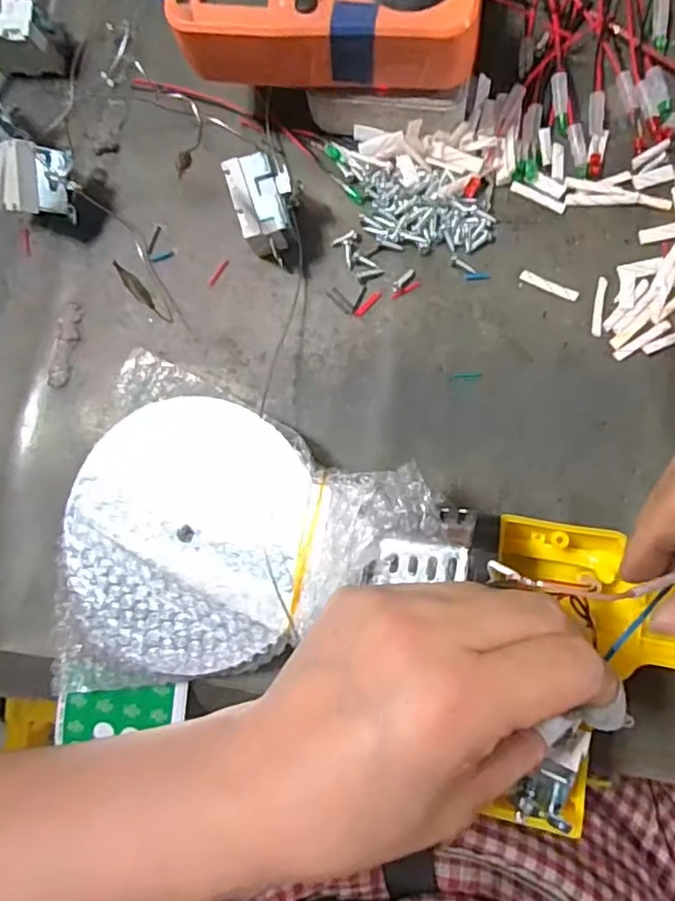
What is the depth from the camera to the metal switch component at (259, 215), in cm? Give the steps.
Edge pixels: (250, 153), (285, 265)
Physical size parallel to the image plane ≈ 5.5 cm
Apparent size = √((285 - 250)² + (265 - 153)²) = 117 px
Focal length ≈ 580 px
Distance = focal length × physical size / apparent size = 580 × 5.5 / 117 = 27.3 cm
